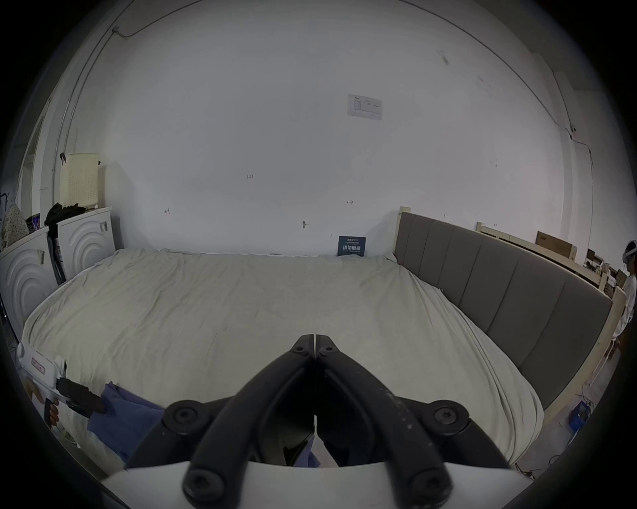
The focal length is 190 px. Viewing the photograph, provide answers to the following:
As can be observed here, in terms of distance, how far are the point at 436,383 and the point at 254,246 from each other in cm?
113.1

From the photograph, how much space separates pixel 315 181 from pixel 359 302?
75.6cm

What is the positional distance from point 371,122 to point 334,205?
1.973 ft

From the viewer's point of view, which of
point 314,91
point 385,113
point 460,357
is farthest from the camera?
point 385,113

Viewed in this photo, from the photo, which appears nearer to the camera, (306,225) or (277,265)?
(277,265)

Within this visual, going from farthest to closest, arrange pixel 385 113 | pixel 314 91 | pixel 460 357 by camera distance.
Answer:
pixel 385 113
pixel 314 91
pixel 460 357

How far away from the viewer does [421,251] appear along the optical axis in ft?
2.68

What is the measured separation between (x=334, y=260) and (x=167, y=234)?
1188 mm

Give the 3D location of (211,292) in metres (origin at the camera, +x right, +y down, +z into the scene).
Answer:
(-0.397, 0.137, 0.617)

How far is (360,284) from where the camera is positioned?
76.4 centimetres

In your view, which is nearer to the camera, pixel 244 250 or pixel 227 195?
pixel 227 195

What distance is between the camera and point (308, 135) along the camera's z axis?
969 millimetres

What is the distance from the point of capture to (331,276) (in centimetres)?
84.3

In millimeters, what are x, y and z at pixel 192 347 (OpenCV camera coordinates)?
(-318, 233, 370)

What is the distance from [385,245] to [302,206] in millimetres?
605

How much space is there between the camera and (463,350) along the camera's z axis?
369 mm

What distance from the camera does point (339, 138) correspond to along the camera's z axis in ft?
3.24

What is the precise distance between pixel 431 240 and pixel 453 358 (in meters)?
0.54

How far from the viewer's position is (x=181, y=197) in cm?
100.2

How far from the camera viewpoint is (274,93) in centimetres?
85.3

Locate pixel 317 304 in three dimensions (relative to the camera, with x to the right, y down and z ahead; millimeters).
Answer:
(-5, 166, 617)

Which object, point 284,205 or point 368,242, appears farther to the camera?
point 368,242

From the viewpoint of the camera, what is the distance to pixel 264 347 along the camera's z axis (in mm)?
418
